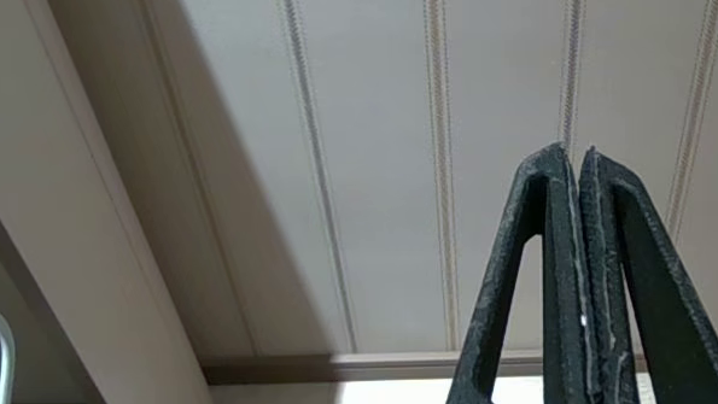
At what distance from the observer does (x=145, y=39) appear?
72.2cm

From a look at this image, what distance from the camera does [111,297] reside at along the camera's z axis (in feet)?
2.481

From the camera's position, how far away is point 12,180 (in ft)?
2.026

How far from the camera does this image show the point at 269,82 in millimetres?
725

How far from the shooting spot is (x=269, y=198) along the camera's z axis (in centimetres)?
82.3

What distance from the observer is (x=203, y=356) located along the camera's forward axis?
102.7 cm

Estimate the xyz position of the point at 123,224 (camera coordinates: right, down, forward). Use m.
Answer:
(-0.219, 0.022, 0.796)

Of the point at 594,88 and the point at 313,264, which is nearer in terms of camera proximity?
the point at 594,88

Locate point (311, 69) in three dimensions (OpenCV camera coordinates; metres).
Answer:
(-0.038, -0.117, 0.707)

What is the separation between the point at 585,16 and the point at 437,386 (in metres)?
0.505

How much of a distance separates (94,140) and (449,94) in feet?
1.051

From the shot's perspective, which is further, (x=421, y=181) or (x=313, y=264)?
(x=313, y=264)

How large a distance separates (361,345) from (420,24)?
0.446 metres

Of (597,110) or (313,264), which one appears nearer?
(597,110)

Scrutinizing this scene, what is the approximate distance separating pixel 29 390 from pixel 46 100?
0.452 m

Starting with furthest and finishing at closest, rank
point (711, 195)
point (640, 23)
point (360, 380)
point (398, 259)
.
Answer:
point (360, 380) → point (398, 259) → point (711, 195) → point (640, 23)

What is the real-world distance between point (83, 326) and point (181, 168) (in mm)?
186

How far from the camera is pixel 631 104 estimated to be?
656 millimetres

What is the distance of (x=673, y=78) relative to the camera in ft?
2.066

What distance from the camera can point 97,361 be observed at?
0.723m

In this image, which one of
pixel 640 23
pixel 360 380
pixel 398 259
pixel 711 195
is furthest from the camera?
pixel 360 380

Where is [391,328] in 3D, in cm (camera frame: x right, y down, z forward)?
(4.1, 15.0, 92.7)

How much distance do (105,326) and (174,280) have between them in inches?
7.64
